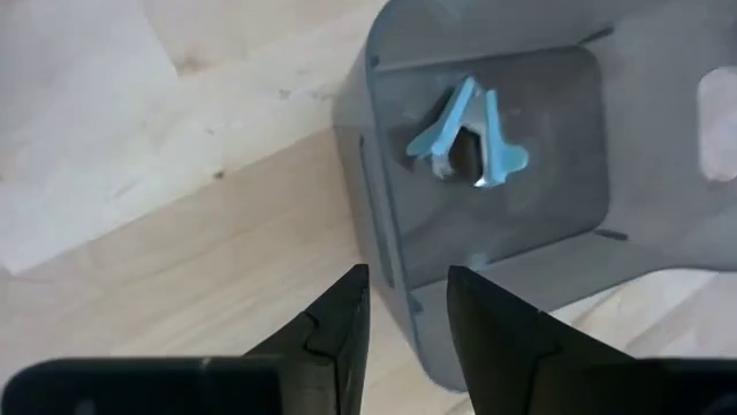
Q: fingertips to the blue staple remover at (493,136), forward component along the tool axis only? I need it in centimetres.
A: 9.9
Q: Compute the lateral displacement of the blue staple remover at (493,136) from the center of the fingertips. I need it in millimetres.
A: right 53
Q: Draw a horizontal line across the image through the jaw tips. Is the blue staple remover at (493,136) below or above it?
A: above
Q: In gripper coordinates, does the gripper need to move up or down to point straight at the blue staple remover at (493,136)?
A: up
